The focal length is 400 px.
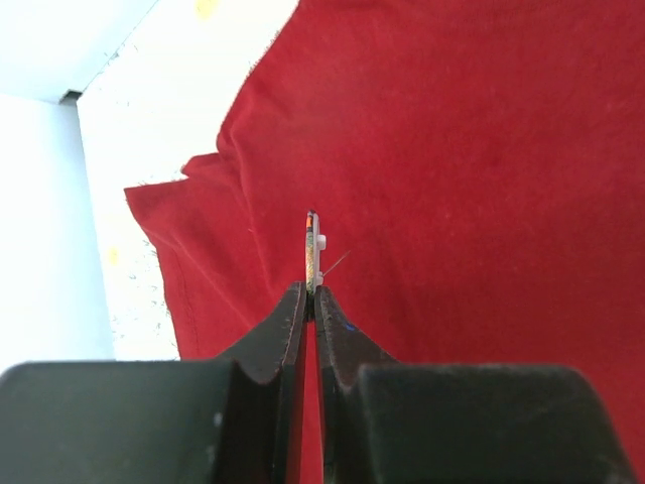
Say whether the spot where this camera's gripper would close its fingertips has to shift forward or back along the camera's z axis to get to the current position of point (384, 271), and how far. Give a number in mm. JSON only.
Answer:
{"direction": "forward", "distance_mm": 60}

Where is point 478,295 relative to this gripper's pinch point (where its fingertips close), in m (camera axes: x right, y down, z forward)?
(0.076, 0.005, 0.031)

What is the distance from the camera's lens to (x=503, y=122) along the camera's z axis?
17.2 cm

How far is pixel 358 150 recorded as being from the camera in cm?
21.7

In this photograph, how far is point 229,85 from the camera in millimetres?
284

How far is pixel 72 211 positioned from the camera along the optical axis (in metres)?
0.472

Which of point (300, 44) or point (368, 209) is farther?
point (300, 44)

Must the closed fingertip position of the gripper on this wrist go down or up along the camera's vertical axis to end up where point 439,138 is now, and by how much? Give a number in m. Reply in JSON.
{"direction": "up", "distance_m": 0.069}

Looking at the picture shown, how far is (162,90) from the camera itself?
0.339 m

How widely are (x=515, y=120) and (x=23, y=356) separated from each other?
18.89 inches

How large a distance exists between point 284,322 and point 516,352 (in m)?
0.120

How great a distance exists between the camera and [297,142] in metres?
0.240

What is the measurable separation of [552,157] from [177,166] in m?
0.271

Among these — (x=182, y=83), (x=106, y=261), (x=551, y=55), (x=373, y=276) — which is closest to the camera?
(x=551, y=55)

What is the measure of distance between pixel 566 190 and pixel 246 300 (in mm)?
195

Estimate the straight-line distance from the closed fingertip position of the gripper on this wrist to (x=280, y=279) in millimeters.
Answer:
100

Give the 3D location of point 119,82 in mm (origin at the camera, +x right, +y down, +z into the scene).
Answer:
(-193, -162, 387)

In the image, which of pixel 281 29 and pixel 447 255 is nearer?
pixel 447 255

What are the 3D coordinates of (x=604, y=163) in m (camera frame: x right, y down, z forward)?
(0.111, -0.031, 0.150)

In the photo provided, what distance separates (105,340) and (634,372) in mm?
491

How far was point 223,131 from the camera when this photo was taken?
10.64 inches

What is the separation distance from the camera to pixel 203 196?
288mm

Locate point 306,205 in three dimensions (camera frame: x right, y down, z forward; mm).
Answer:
(-5, -24, 238)

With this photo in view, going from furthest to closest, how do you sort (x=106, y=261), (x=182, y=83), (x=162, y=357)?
1. (x=106, y=261)
2. (x=162, y=357)
3. (x=182, y=83)

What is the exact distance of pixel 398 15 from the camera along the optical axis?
0.199 meters

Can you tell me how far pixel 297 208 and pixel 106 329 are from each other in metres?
0.351

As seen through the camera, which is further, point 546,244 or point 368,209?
point 368,209
